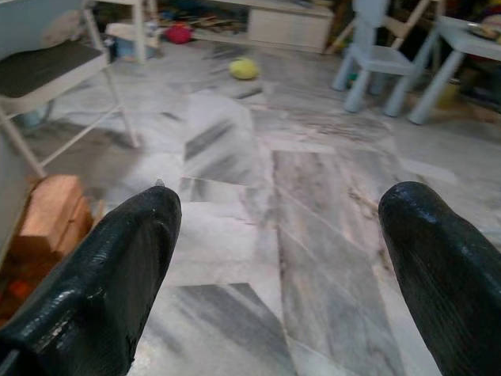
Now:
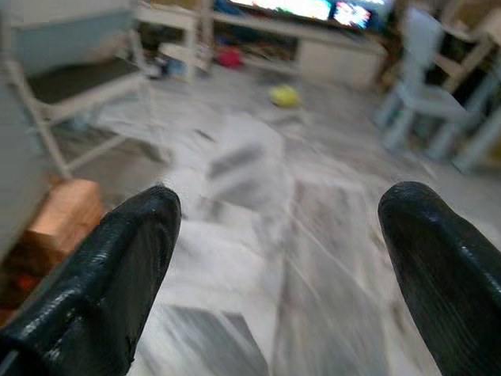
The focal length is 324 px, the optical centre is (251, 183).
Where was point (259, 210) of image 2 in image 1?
[242, 183]
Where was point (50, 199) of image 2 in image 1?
[34, 200]
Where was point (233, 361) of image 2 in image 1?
[248, 326]
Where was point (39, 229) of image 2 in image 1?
[30, 232]
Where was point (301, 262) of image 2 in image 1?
[292, 226]
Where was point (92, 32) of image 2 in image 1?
[45, 13]
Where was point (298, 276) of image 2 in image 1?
[292, 239]
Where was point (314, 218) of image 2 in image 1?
[295, 183]
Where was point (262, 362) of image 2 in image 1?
[275, 321]
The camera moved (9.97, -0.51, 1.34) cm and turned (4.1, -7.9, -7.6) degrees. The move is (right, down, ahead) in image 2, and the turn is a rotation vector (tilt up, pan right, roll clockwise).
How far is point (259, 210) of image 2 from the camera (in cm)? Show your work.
Match in image 1: (242, 183)
Lens distortion: small
With the camera's turn undone = (242, 183) rotated by (-4.1, 7.9, 7.6) degrees = (285, 208)
Shift in x = 285 - 259 = 26 px
Pixels from centre = 285 - 251 = 34 px
Depth = (focal length · move right - pixels from centre · move ahead) / shift = (324 · 9.97 - 34 · 1.34) / 26 = (3230.28 - 45.56) / 26 = 3184.72 / 26 = 122.5 cm
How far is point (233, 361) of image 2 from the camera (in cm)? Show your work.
Match in image 1: (248, 326)
Lens distortion: small
With the camera's turn undone = (248, 326) rotated by (-4.1, 7.9, 7.6) degrees = (272, 357)
Shift in x = 272 - 233 = 39 px
Pixels from centre = 272 - 251 = 21 px
Depth = (focal length · move right - pixels from centre · move ahead) / shift = (324 · 9.97 - 21 · 1.34) / 39 = (3230.28 - 28.14) / 39 = 3202.14 / 39 = 82.1 cm
